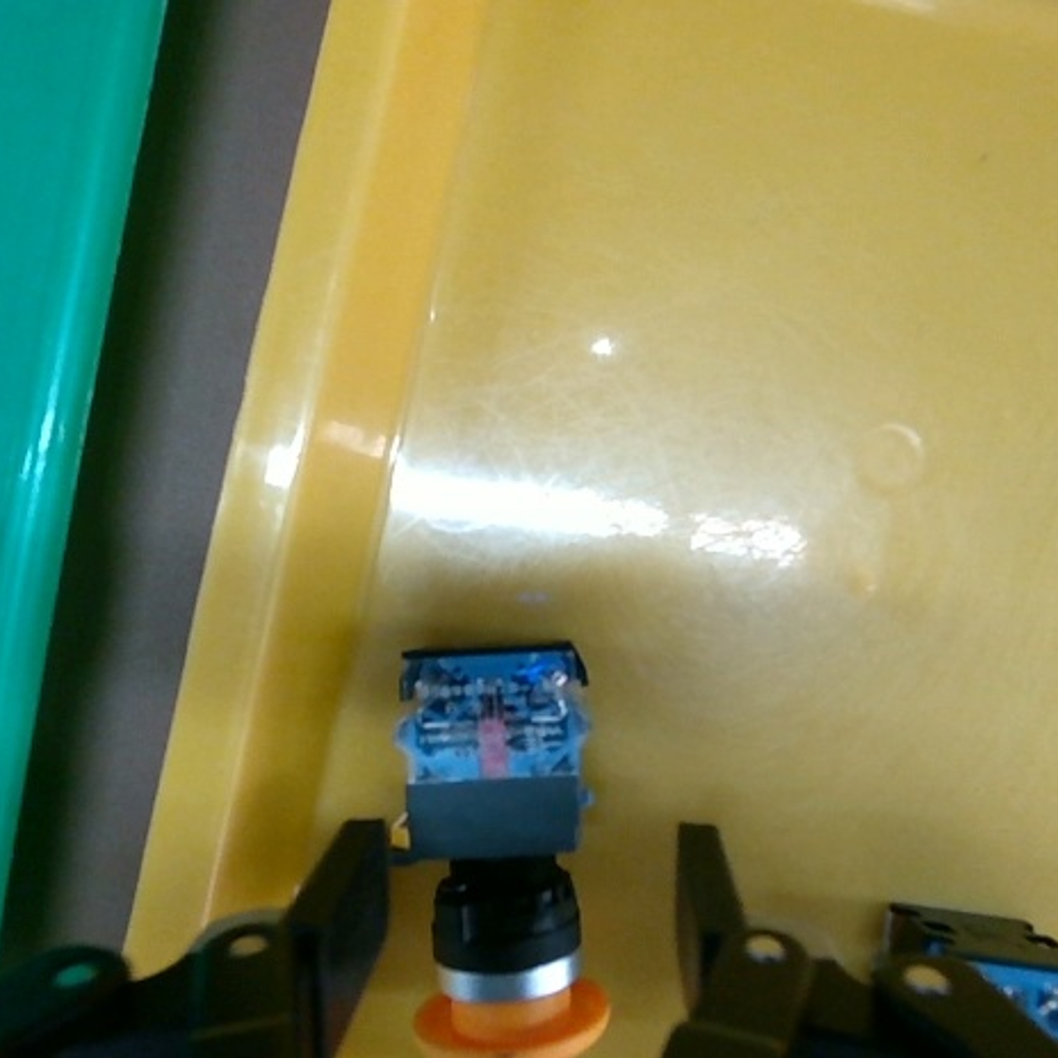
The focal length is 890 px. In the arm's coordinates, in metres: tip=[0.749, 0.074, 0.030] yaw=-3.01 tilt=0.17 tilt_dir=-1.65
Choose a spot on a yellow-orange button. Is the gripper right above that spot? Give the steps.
Yellow-orange button: at (500, 787)
Going straight down, the gripper lands at: (536, 865)
Offset right in the image ≈ -0.006 m
Offset up in the image ≈ 0.015 m
Image right, in the arm's axes = (cos(yaw), sin(yaw)) = (cos(-3.01), sin(-3.01)) = (-0.991, -0.131)
Image up, in the arm's axes = (-sin(yaw), cos(yaw)) = (0.131, -0.991)
Move = offset right * image right + offset up * image up = -0.006 * (-0.991, -0.131) + 0.015 * (0.131, -0.991) = (0.008, -0.014) m
Goal = tip + move = (0.749, 0.074) + (0.008, -0.014) = (0.757, 0.060) m
Distance to move = sqrt(0.008^2 + (-0.014)^2) = 0.016 m
Lined up (within 0.02 m)? 0.016 < 0.02, so yes
